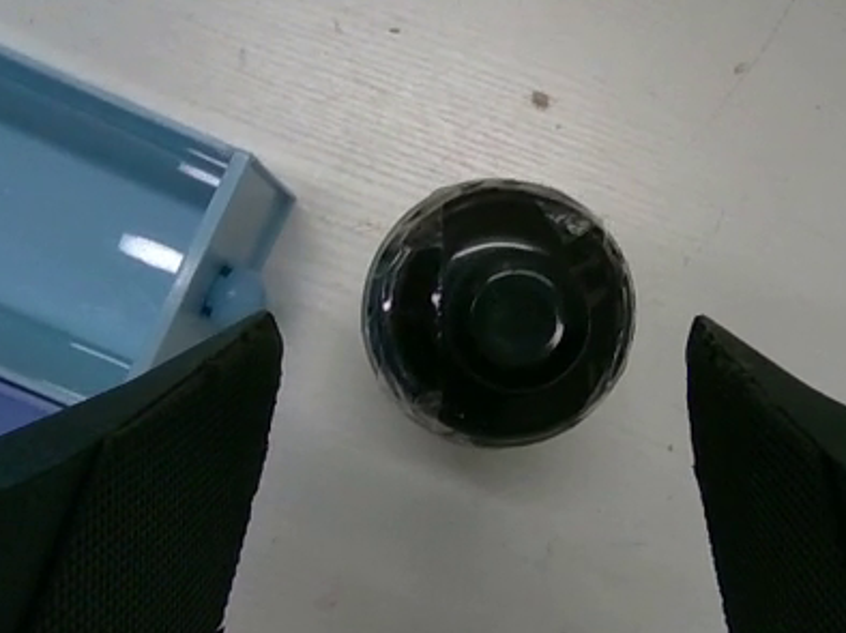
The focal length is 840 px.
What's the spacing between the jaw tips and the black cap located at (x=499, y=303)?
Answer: 0.008 metres
